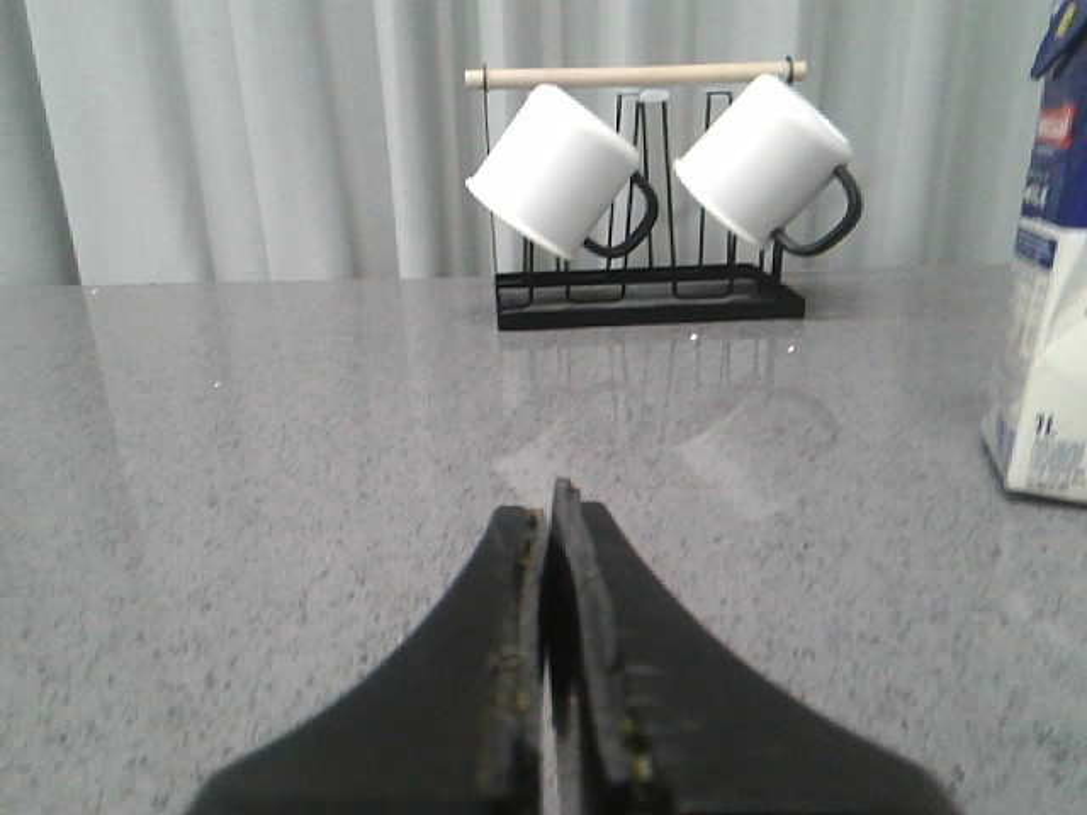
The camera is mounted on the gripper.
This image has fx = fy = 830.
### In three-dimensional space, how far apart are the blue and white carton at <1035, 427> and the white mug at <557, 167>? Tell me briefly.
It's about 32.0 centimeters.

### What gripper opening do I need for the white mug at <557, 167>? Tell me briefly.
About 8.8 centimeters, judging by the image.

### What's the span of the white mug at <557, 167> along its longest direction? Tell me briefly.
close to 12.6 centimeters

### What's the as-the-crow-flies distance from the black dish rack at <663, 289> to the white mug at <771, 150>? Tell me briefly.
I'd say 18.5 centimeters.

